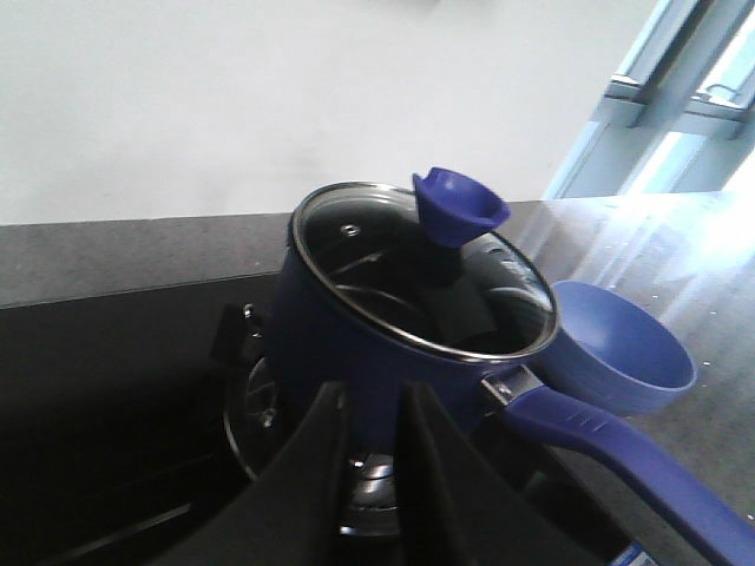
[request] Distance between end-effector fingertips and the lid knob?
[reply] around 227 millimetres
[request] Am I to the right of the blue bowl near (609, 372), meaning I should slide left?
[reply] no
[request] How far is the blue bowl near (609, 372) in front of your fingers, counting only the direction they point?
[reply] around 315 millimetres
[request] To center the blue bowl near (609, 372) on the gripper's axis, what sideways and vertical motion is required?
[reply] 193 millimetres right / 181 millimetres down
